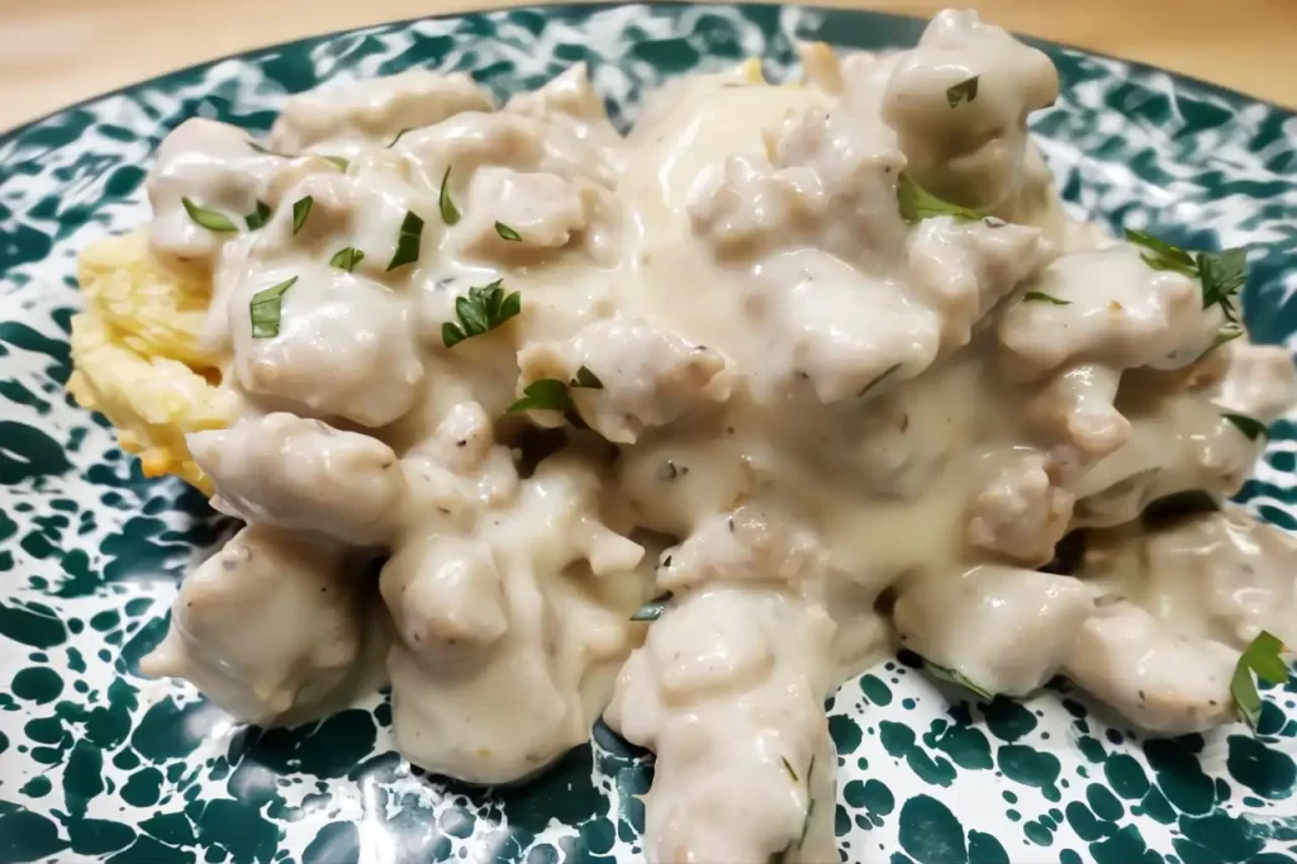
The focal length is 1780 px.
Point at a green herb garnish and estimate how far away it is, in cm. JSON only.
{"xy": [1198, 267], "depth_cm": 27.7}
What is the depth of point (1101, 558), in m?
0.285
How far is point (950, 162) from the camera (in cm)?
26.5
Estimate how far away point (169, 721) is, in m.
0.270
